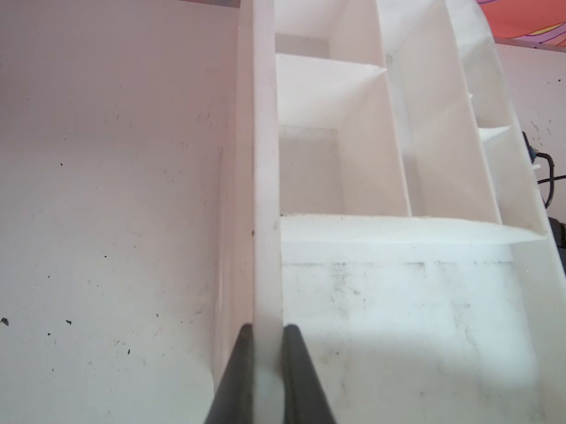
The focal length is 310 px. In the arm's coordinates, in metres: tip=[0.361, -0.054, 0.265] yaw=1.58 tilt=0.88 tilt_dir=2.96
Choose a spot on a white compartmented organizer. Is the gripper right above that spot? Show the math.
White compartmented organizer: at (387, 244)
Where the gripper would land: (268, 343)
Offset right in the image ≈ 0.073 m
Offset up in the image ≈ 0.037 m
Image right, in the arm's axes = (cos(yaw), sin(yaw)) = (cos(1.58), sin(1.58)) = (-0.009, 1.000)
Image up, in the arm's axes = (-sin(yaw), cos(yaw)) = (-1.000, -0.009)
Move = offset right × image right + offset up × image up = 0.073 × (-0.009, 1.000) + 0.037 × (-1.000, -0.009) = (-0.038, 0.073) m
Goal = tip + move = (0.361, -0.054) + (-0.038, 0.073) = (0.323, 0.019) m
Length of the move = √((-0.038)² + 0.073²) = 0.082 m
Lined up (within 0.02 m)? 0.082 ≥ 0.02, so no
